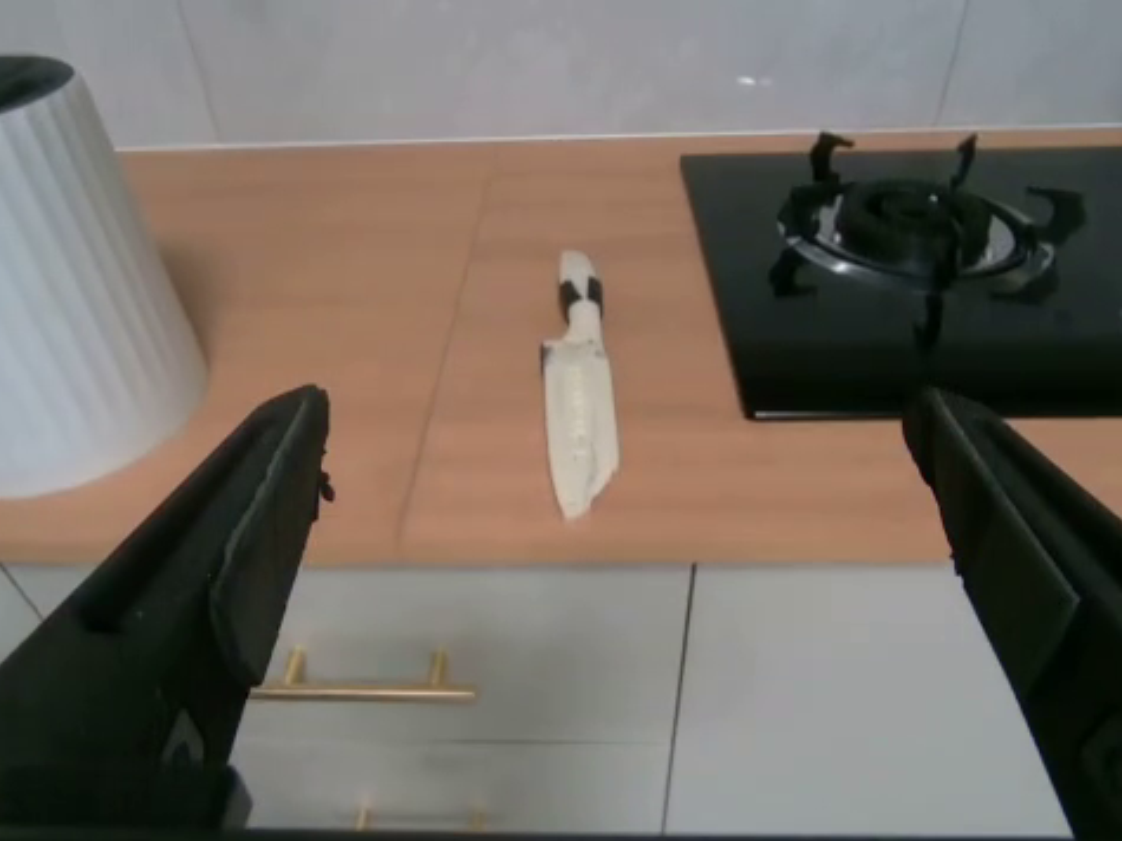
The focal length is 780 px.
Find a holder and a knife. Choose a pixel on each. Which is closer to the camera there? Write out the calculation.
Holder: pixel (3, 282), depth ~ 36.3 cm
Knife: pixel (579, 414), depth ~ 47.1 cm
Compare the depths: 36.3 < 47.1
Answer: holder
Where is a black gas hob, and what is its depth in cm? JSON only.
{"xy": [1040, 331], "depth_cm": 55.2}
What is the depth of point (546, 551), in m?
0.41
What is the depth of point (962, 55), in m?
0.81
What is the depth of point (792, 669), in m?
0.53
